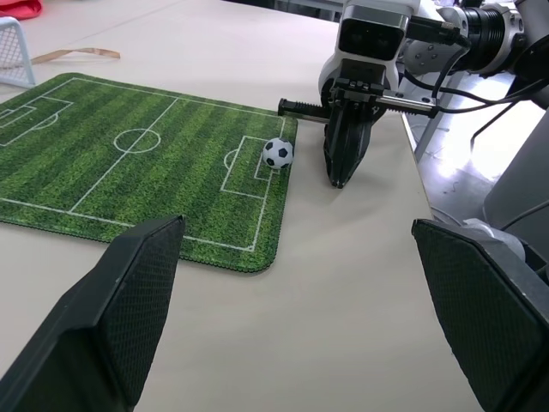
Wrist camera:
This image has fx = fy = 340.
Could you figure out which of pixel column 410, row 51 and pixel column 45, row 19 is farther away?
[a] pixel column 410, row 51 [b] pixel column 45, row 19
Answer: [b]
Could you figure out which of pixel column 477, row 293 and pixel column 346, row 139 is farther away?
[a] pixel column 477, row 293 [b] pixel column 346, row 139
Answer: [b]
Could you figure out which of pixel column 387, row 27 and pixel column 332, row 381 is farther away?
[a] pixel column 332, row 381 [b] pixel column 387, row 27
Answer: [b]
Compute the depth of pixel column 283, row 153 in camera coordinates.
[a] 21.1 inches [b] 9.8 inches
Answer: [b]
